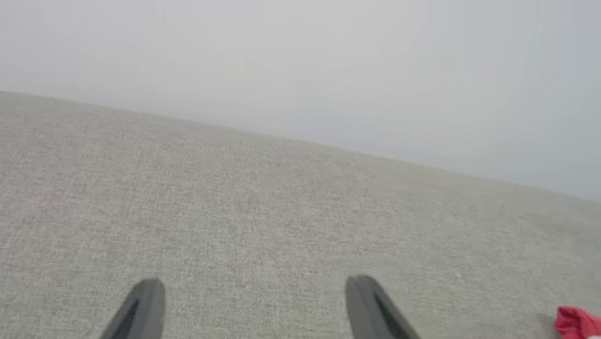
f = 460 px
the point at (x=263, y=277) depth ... 10 inches
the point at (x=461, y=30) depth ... 22 inches
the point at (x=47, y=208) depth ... 10 inches
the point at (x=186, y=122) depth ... 16 inches
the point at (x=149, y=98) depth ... 21 inches
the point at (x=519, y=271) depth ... 12 inches
